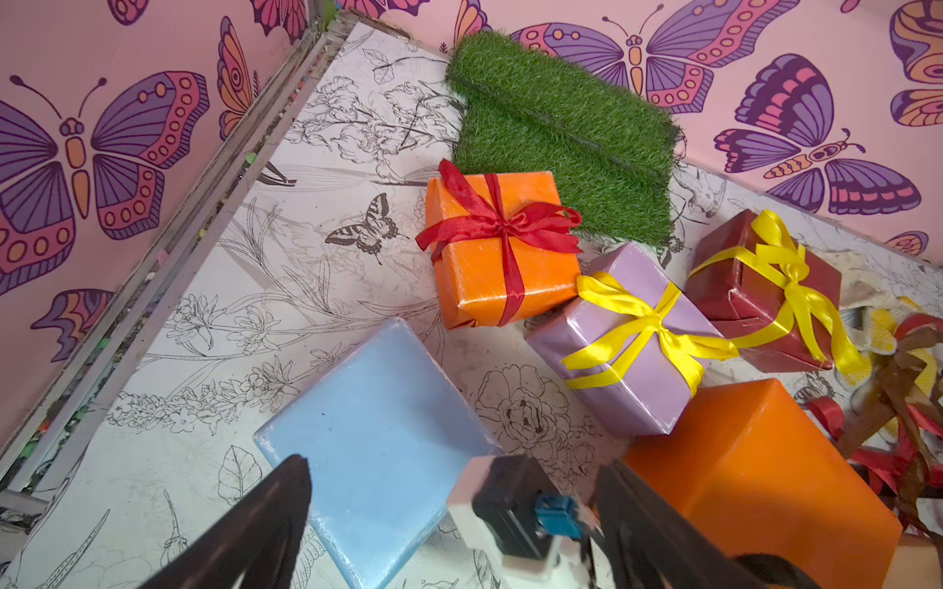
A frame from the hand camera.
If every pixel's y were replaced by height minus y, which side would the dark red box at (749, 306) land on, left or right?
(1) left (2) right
2
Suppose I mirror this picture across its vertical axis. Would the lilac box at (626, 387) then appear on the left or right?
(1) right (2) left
2
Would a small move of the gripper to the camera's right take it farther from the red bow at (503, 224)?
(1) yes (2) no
2
